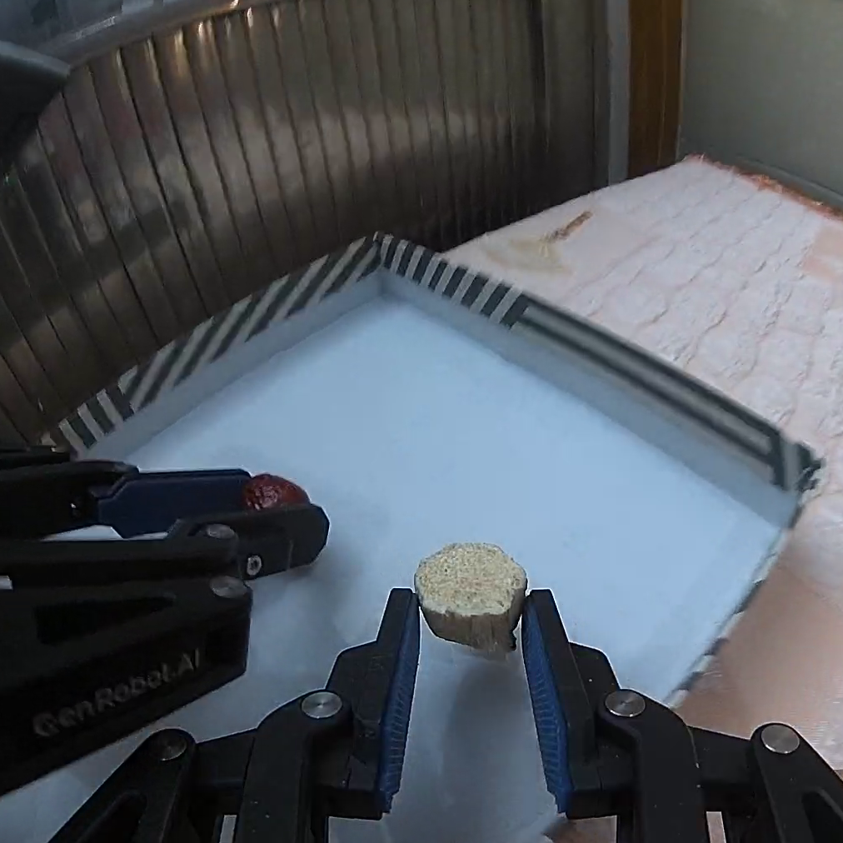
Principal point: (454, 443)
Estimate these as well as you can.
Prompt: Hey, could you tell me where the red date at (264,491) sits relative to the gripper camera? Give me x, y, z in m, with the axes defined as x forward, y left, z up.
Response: (0.154, 0.061, -0.005)

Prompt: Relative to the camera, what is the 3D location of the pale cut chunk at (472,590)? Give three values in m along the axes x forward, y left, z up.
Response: (0.113, -0.003, -0.025)

